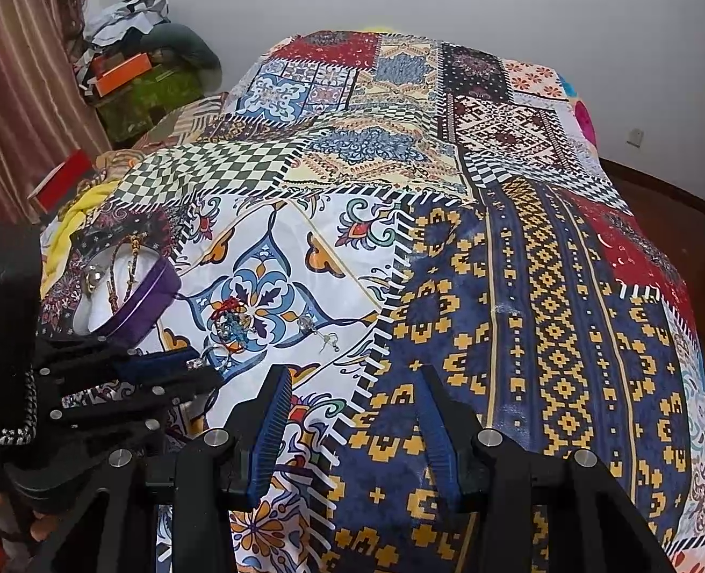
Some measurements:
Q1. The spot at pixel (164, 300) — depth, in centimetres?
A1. Roughly 23.5 cm.

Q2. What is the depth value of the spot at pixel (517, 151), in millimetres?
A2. I'd say 432 mm.

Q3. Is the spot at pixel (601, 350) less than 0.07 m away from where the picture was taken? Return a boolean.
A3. false

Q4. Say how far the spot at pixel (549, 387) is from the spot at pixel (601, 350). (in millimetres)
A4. It's about 43 mm.

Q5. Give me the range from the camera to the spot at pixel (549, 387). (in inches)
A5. 4.7 in.

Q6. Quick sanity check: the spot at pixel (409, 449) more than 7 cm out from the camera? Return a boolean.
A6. true

